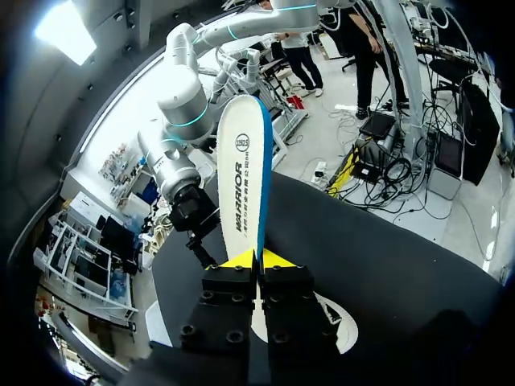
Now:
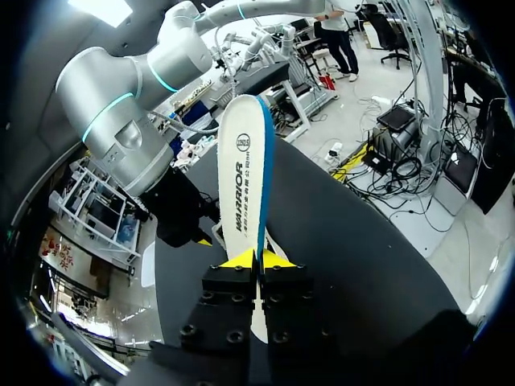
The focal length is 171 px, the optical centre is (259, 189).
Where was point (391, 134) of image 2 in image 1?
[377, 142]
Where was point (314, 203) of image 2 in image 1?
[354, 244]
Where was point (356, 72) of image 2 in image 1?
[320, 86]
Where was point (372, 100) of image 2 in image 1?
[343, 110]
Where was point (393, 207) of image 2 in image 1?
[394, 211]
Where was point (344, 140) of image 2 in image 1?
[326, 157]
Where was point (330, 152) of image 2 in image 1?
[316, 173]
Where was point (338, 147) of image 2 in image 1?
[322, 166]
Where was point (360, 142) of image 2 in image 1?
[342, 156]
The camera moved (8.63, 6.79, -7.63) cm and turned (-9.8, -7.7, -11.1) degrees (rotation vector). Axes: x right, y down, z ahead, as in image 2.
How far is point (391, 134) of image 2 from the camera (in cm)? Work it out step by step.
In image 1: (377, 142)
Lens distortion: too large to triangulate
Estimated depth ≈ 74.7 cm
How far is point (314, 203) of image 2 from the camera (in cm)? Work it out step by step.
In image 1: (354, 244)
Lens distortion: too large to triangulate
Estimated depth ≈ 34.9 cm
